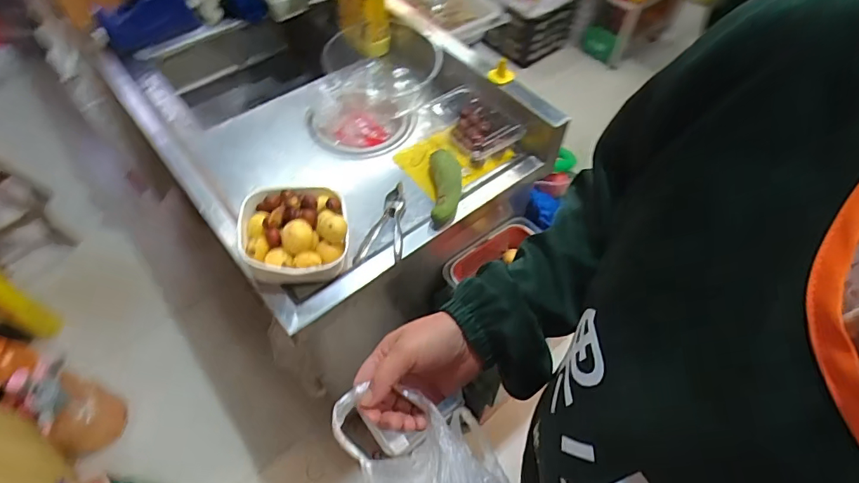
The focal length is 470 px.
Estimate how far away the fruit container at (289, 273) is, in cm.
75.5
